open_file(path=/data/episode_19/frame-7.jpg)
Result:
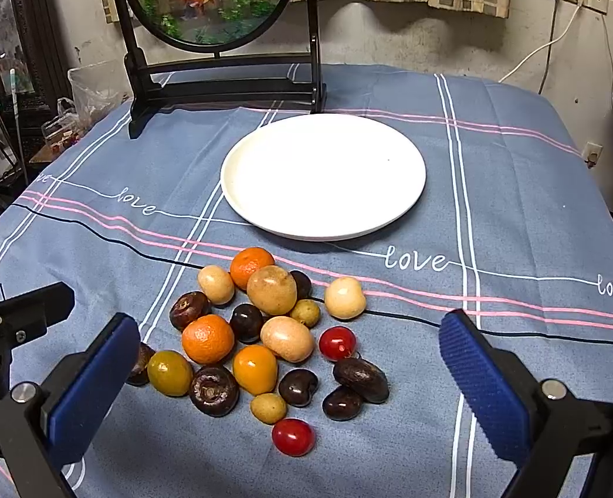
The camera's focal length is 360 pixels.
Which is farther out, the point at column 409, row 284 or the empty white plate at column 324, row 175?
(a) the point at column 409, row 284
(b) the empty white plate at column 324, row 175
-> b
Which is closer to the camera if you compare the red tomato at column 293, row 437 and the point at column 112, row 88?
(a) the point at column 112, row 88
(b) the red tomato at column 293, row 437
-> b
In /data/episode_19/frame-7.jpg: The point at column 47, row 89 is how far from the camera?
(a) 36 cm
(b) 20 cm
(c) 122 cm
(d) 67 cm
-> c
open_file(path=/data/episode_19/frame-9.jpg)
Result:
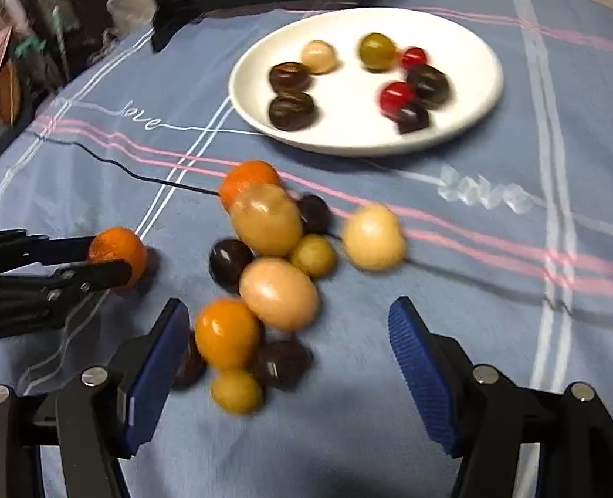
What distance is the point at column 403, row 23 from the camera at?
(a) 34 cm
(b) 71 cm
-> a
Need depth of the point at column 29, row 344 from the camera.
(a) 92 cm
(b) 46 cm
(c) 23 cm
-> c
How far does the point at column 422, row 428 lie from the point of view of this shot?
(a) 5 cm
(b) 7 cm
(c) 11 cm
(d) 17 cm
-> d
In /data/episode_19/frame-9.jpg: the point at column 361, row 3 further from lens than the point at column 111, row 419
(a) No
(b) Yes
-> b
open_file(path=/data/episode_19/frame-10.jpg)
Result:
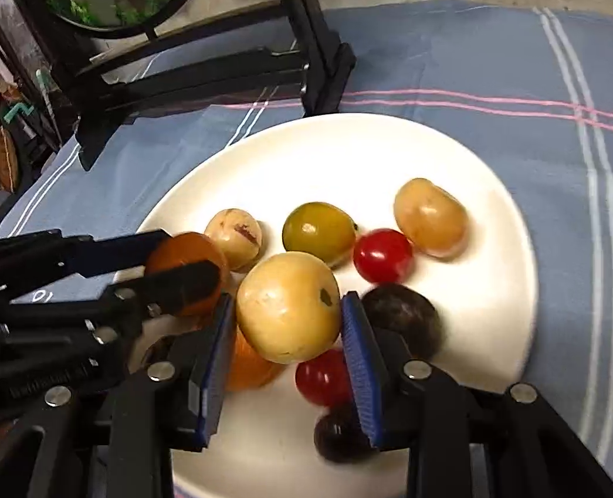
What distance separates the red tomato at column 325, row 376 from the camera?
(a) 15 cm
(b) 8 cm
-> a
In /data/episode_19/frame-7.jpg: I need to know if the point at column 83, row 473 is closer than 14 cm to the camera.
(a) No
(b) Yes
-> a
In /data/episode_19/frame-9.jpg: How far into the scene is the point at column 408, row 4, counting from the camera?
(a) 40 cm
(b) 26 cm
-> a
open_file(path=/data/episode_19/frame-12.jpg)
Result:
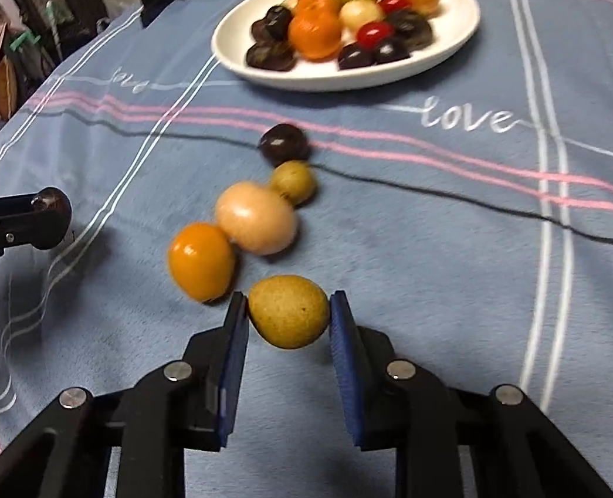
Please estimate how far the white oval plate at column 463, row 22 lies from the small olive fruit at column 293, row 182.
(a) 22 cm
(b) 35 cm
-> a
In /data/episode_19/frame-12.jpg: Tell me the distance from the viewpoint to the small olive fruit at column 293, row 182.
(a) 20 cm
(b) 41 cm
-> a
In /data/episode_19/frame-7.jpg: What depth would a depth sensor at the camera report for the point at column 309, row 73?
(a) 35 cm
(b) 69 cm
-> b
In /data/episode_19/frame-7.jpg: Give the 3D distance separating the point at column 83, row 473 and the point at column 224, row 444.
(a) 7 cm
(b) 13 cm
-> b
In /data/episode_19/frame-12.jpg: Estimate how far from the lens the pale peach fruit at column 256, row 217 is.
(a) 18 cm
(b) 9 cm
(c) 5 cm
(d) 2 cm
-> a
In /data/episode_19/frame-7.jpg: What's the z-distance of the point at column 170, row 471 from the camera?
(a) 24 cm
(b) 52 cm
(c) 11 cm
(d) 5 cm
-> a
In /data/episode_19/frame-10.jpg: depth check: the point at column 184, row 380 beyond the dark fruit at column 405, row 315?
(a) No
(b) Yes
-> a
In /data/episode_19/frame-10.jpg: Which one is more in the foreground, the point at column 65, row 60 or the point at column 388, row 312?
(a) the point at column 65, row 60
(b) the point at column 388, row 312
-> b
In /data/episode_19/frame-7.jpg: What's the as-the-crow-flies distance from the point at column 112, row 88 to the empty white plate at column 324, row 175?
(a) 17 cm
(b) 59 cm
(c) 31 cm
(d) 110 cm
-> d
